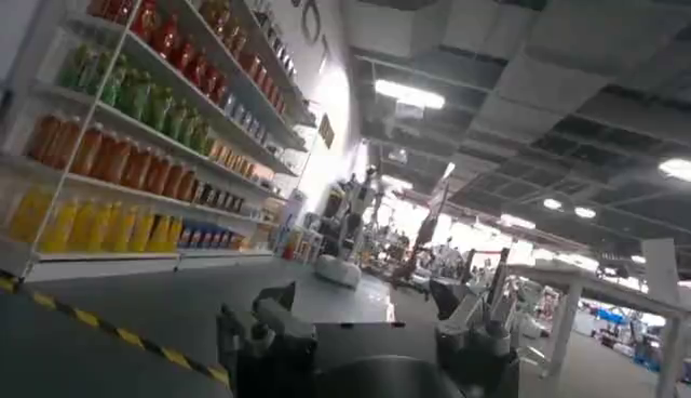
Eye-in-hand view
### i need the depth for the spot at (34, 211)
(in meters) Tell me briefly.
About 1.42 m from the camera.

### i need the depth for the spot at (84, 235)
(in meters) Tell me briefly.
About 1.62 m from the camera.

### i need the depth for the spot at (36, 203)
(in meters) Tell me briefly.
About 1.42 m from the camera.

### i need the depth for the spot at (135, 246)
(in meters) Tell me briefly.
About 1.94 m from the camera.

